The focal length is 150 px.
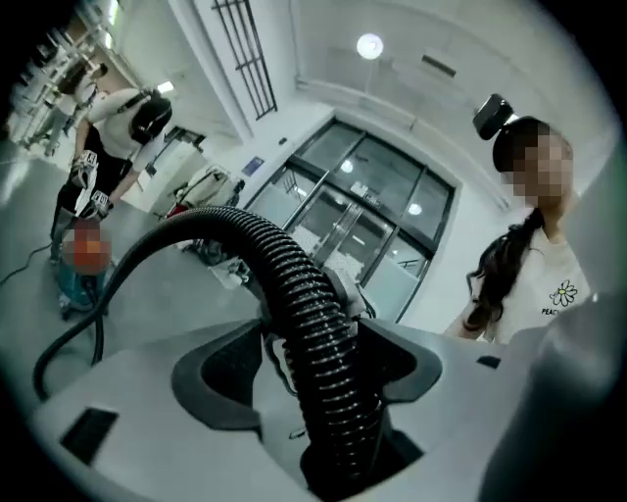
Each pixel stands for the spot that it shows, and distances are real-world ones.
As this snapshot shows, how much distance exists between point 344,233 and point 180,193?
3.06 metres

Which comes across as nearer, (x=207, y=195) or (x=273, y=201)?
(x=207, y=195)

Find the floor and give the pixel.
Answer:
(147, 300)

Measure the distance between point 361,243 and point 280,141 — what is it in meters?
2.60

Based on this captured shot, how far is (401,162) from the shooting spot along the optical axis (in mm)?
2885

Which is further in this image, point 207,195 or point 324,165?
point 324,165

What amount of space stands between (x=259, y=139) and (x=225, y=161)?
84.8cm

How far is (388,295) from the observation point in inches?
91.08

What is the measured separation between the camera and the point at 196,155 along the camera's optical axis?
2271 millimetres

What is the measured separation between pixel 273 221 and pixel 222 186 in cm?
105.7

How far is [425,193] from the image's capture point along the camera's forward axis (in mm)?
2725

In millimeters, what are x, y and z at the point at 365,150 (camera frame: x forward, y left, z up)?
(2977, -1214, 2255)

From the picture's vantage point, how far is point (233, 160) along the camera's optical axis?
8.488 feet

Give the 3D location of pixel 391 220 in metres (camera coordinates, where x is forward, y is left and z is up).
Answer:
(2.498, -1.418, 0.501)

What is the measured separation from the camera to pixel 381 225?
2563mm

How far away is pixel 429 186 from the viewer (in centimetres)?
275.0

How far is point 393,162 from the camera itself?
2893mm
